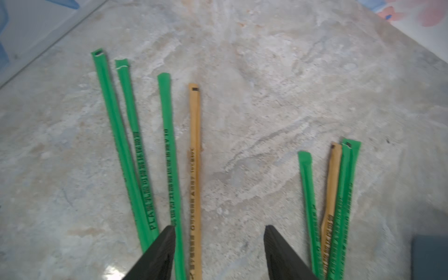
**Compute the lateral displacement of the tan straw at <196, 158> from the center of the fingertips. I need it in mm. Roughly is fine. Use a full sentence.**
The side offset from the fingertips to the tan straw at <196, 158> works out to 27 mm left.

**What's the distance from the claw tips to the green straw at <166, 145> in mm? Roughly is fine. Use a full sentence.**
From the end effector fingertips to the green straw at <166, 145> it is 101 mm.

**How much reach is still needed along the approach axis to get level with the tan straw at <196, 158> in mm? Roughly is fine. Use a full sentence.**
The gripper's remaining advance to be level with the tan straw at <196, 158> is 77 mm.

